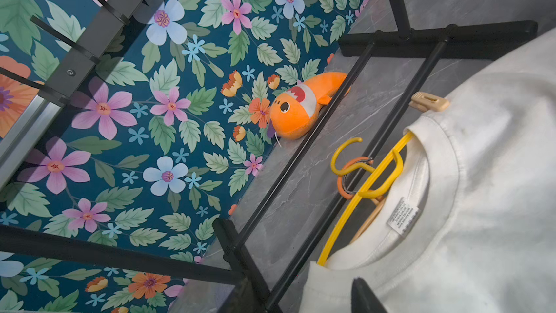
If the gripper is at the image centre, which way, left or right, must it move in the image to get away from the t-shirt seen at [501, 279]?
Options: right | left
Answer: left
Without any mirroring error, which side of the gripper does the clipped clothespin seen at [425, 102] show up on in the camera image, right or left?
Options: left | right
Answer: right
